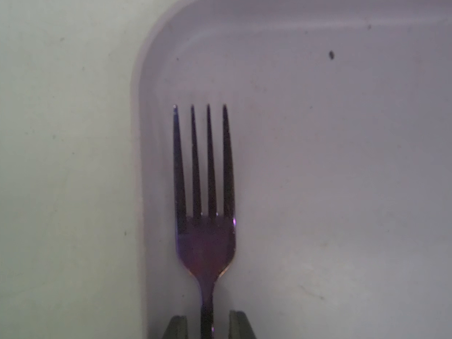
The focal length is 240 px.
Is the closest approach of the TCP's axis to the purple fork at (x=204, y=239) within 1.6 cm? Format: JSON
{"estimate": false}
